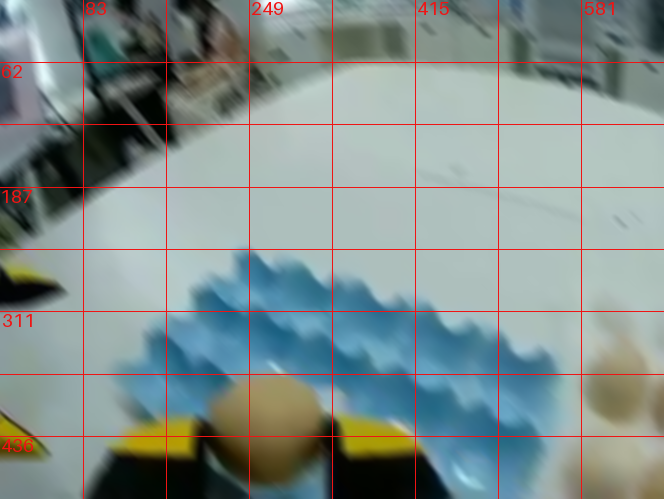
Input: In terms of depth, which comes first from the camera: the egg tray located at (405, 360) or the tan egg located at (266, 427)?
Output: tan egg
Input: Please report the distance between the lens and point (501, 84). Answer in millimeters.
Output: 703
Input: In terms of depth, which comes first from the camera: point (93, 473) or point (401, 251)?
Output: point (93, 473)
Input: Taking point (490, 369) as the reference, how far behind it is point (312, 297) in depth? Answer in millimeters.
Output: 64
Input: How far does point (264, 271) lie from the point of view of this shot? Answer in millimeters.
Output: 278
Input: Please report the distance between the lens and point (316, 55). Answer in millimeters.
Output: 2796
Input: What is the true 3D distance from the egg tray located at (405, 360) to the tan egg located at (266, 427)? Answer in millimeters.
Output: 117
